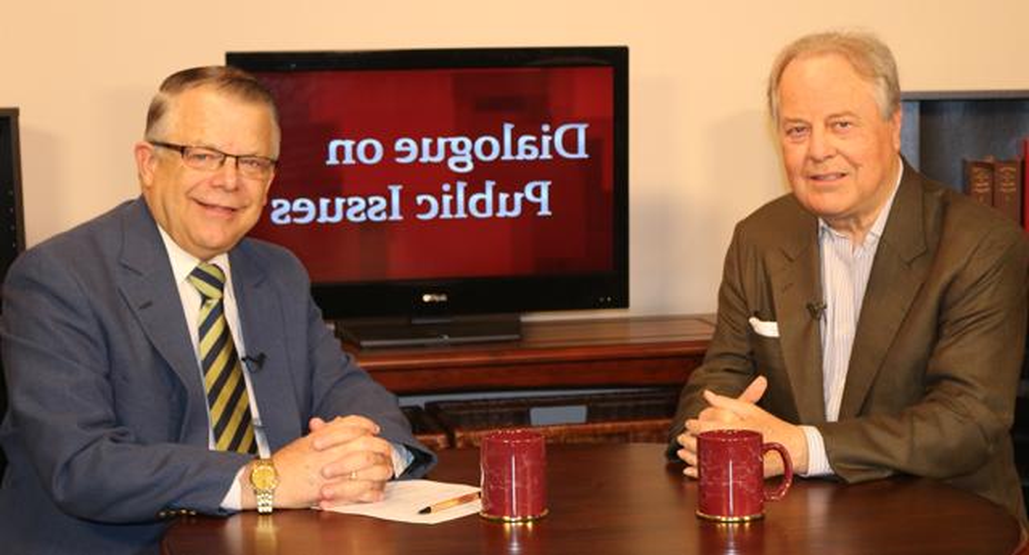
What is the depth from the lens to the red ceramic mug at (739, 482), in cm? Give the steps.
Edge pixels: (697, 477), (793, 477)
Actual span across the view ≈ 13.8 cm
Span in pixels = 793 − 697 = 96 px
Focal length ≈ 1640 px
Distance = focal length × actual span ÷ span in pixels = 1640 × 13.8 ÷ 96 = 235.8 cm
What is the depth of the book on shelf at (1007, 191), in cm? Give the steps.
Edge pixels: (1013, 159), (1013, 220)
Actual span across the view ≈ 16.7 cm
Span in pixels = 220 − 159 = 61 px
Distance = focal length × actual span ÷ span in pixels = 1640 × 16.7 ÷ 61 = 449.0 cm
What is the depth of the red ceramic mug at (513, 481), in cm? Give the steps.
Edge pixels: (513, 429), (513, 522)
Actual span across the view ≈ 13.5 cm
Span in pixels = 522 − 429 = 93 px
Distance = focal length × actual span ÷ span in pixels = 1640 × 13.5 ÷ 93 = 238.1 cm
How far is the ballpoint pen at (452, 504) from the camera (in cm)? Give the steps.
Edge pixels: (417, 513), (480, 494)
Actual span across the view ≈ 10.0 cm
Span in pixels = √((480 − 417)² + (513 − 494)²) = 66 px
Distance = focal length × actual span ÷ span in pixels = 1640 × 10.0 ÷ 66 = 248.5 cm
